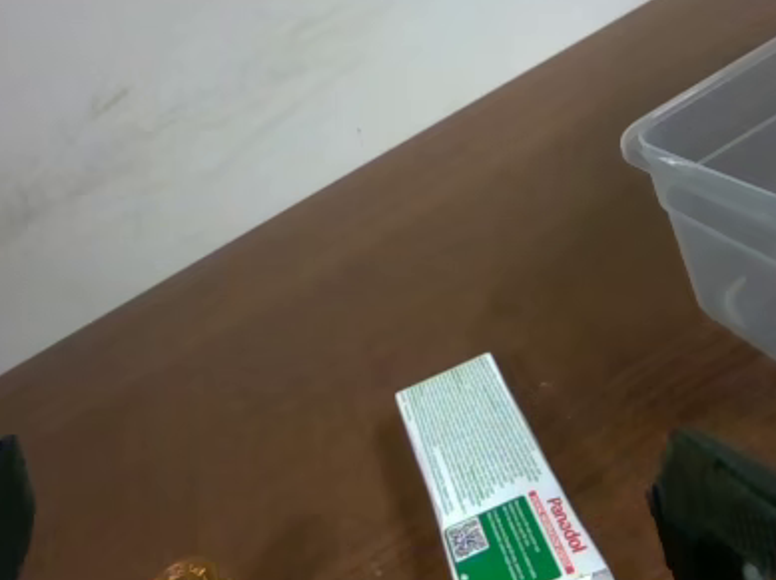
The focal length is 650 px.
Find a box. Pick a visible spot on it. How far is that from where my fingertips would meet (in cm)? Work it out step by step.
Where the fingertips would meet: at (343, 466), depth ≈ 9.5 cm
Box: at (521, 551), depth ≈ 22.6 cm
Ahead = object depth − fingertip depth = 22.6 − 9.5 = 13.1 cm
Right of the fingertips ≈ 6.1 cm
Down from the fingertips ≈ 7.7 cm
Total distance = √(ahead² + right² + down²) = √(13.1² + 6.1² + 7.7²) = 16.4 cm
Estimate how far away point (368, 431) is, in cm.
34.9
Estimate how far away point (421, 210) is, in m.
0.518
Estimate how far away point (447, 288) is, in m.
0.418
